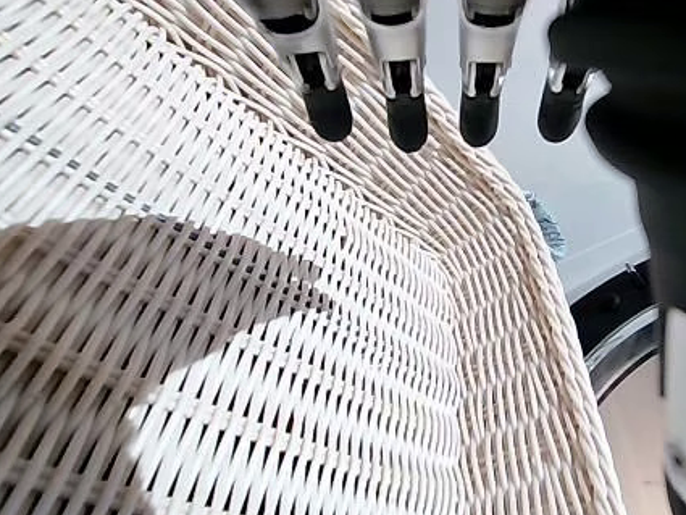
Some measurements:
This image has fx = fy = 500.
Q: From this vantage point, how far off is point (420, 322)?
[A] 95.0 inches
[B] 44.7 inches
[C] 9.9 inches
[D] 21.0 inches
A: C
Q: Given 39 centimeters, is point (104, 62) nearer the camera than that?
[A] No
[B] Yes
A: B
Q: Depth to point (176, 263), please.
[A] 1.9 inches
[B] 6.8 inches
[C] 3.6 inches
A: B
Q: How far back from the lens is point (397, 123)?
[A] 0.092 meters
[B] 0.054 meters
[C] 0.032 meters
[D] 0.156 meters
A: D
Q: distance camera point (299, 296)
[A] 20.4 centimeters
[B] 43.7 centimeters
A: A
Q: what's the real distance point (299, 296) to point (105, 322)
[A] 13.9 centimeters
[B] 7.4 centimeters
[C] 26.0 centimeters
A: B
